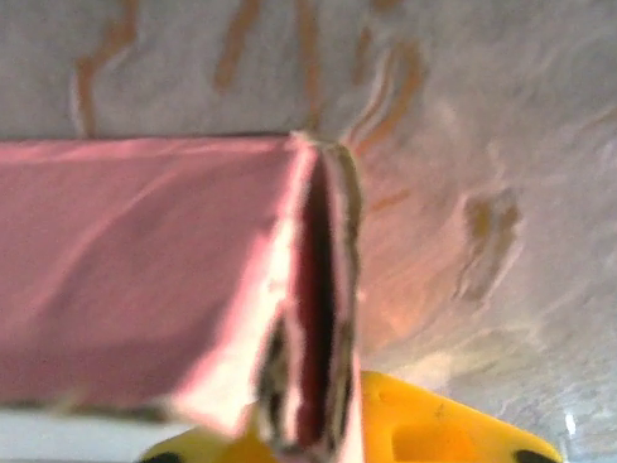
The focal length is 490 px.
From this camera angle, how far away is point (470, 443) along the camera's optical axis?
6.9 centimetres

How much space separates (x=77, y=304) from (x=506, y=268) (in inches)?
1.87

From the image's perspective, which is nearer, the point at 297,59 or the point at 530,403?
the point at 297,59

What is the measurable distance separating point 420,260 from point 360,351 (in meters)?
0.034

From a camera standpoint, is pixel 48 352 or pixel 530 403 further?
pixel 530 403

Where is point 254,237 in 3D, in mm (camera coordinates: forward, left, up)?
(45, 5, -1)

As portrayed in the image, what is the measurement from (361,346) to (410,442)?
0.020m

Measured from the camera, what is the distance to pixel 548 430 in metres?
0.124

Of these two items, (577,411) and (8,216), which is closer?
(8,216)

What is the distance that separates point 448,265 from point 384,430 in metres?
0.026

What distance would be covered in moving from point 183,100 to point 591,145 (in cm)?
3.6

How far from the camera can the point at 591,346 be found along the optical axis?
77 mm

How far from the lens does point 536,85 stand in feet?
0.121

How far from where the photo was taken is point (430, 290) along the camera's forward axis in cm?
6.7

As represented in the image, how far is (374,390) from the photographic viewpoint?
83 mm

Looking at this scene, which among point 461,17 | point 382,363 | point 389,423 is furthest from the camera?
point 382,363

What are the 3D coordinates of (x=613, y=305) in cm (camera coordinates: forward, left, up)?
(6.5, -4.2, -1.0)

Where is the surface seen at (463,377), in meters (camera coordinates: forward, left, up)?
(0.095, -0.030, -0.029)

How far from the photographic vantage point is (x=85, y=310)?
1.81 inches

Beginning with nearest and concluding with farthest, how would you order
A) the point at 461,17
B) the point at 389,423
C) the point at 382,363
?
1. the point at 461,17
2. the point at 389,423
3. the point at 382,363

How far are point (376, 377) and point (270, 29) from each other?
6.7 centimetres

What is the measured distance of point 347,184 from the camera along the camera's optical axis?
0.049 metres

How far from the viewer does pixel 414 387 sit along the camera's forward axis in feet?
0.272
